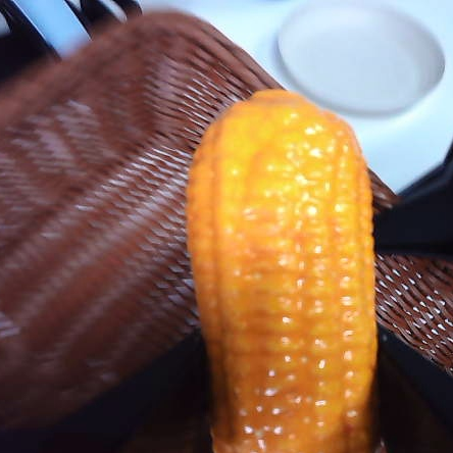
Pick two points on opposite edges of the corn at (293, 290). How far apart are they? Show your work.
Physical size ≈ 4.3 cm
Endpoints: (196, 294), (375, 287)
Size in pixels = √((375 - 196)² + (294 - 287)²) = 179 px
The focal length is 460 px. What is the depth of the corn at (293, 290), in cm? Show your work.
Depth = focal length × physical size / size in pixels = 460 × 4.3 / 179 = 11.1 cm
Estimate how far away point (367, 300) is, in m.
0.111
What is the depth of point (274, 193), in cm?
10.0
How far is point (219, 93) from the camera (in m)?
0.285
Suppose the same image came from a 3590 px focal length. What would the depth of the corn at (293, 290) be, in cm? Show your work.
Depth = focal length × physical size / size in pixels = 3590 × 4.3 / 179 = 86.2 cm
